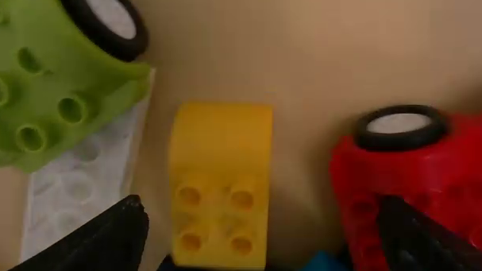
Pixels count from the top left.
TCP correction for the red wheeled block at <426, 185>: right 5 centimetres, up 1 centimetre
offset from gripper axis to the green wheeled block at <69, 57>: left 5 centimetres, up 5 centimetres
camera-to-green wheeled block at <69, 57> distance: 7 centimetres
